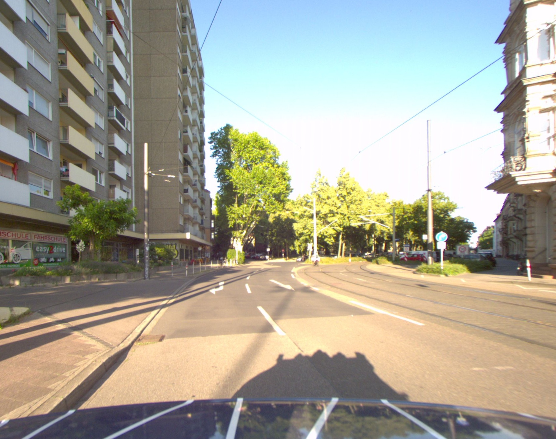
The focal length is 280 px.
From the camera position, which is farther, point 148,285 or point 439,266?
point 439,266

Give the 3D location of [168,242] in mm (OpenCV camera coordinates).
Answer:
(-13732, 2787, 33371)

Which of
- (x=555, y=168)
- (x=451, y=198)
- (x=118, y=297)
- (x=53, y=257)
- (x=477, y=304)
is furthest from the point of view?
(x=451, y=198)

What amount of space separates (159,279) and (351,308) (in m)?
13.3

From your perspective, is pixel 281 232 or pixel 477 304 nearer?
pixel 477 304

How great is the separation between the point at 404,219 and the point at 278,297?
5186cm

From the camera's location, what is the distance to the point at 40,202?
1699cm

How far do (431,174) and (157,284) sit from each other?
65.3 feet

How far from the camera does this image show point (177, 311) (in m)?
7.97

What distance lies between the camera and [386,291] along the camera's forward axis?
34.4 ft

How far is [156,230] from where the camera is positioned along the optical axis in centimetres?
3326

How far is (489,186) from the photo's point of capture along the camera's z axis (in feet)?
59.0

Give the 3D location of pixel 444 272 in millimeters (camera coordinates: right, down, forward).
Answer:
(10179, 3417, 18726)

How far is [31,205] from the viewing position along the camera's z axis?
16250mm

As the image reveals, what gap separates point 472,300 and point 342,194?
1873 inches

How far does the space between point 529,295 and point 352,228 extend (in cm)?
5370

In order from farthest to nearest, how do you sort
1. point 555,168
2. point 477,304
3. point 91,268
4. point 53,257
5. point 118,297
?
point 53,257 > point 555,168 > point 91,268 > point 118,297 > point 477,304

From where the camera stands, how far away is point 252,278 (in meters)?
15.6

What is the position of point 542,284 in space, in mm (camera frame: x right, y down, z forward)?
(10866, 2807, 13046)

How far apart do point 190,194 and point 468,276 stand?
1256 inches

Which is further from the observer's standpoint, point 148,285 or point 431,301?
point 148,285

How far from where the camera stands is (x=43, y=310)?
6.68 metres

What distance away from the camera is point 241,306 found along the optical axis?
8.73 meters
